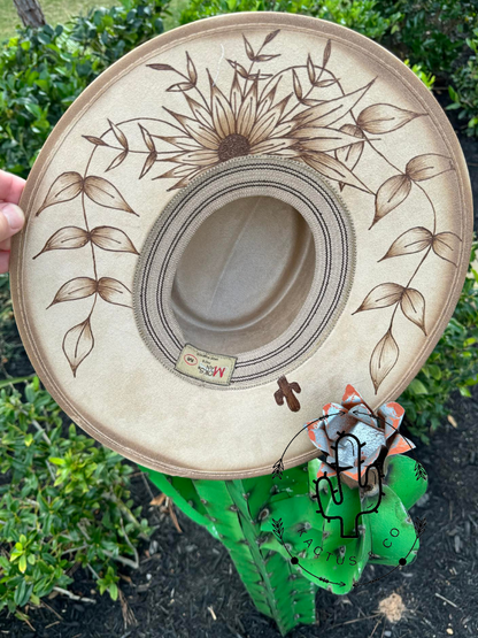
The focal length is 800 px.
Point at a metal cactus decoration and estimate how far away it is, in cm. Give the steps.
Position in the image: (315, 510)
Endpoints: (230, 554), (416, 462)
Size in pixels = sqrt((416 - 230)^2 + (554 - 462)^2) = 208 px
True size ≈ 18.6 cm
Depth = focal length * true size / size in pixels = 800 * 18.6 / 208 = 71.5 cm
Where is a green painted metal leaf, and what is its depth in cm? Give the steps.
Position in the image: (392, 531)
Endpoints: (387, 485), (394, 565)
Size in pixels = sqrt((394 - 387)^2 + (565 - 485)^2) = 80 px
True size ≈ 6.8 cm
Depth = focal length * true size / size in pixels = 800 * 6.8 / 80 = 68.0 cm
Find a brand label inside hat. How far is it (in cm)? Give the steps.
Position in the image: (206, 366)
Endpoints: (178, 359), (232, 371)
Size in pixels = sqrt((232 - 178)^2 + (371 - 359)^2) = 55 px
True size ≈ 5.1 cm
Depth = focal length * true size / size in pixels = 800 * 5.1 / 55 = 74.2 cm
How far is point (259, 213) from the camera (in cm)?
77.8
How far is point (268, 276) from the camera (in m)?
0.81
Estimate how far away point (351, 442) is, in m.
0.68
